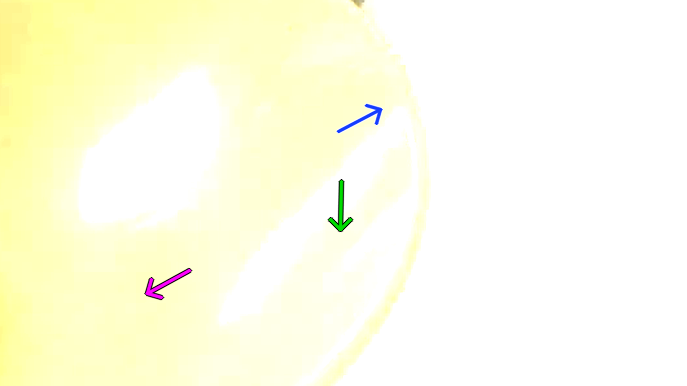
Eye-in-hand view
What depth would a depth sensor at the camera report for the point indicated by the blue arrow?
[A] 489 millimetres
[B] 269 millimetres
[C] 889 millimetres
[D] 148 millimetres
B
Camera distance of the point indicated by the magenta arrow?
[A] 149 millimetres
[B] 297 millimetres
B
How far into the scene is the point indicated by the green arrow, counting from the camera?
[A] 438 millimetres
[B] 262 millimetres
B
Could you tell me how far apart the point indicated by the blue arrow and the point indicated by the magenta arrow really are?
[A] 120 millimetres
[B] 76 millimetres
B
